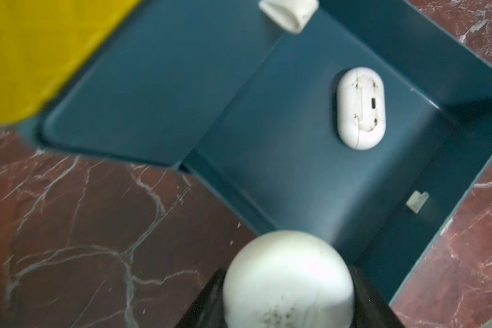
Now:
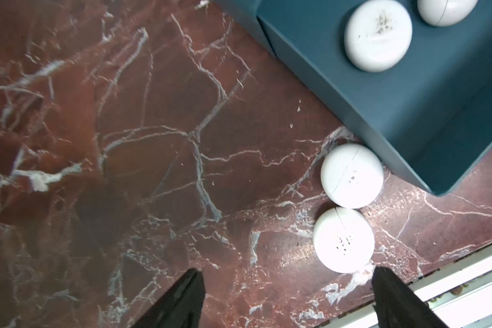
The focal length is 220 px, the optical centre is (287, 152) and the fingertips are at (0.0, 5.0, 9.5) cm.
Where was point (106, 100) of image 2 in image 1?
[29, 217]
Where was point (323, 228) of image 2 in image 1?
out of view
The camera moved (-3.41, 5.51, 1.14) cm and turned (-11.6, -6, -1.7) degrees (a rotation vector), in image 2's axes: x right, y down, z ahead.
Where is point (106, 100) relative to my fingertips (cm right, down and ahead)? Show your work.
In image 1: (29, 217)
Lens distortion: small, but non-square pixels can throw off triangulation
Depth by eye ≈ 22.4 cm
Right of the camera ≈ -18.4 cm
Down from the camera ≈ -5.0 cm
Offset = (right, down, depth) - fingertips = (-18.4, -5.0, 22.4) - (0.0, 5.0, 9.5) = (-18.4, -10.0, 12.9) cm
Between the fingers? no
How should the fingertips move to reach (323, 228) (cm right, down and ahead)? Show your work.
In image 1: out of view, so can't triangulate
Depth by eye ≈ 17.9 cm
Right of the camera ≈ 3.0 cm
Down from the camera ≈ 5.8 cm
Offset = (right, down, depth) - fingertips = (3.0, 5.8, 17.9) - (0.0, 5.0, 9.5) = (3.0, 0.8, 8.4) cm
Between the fingers? no
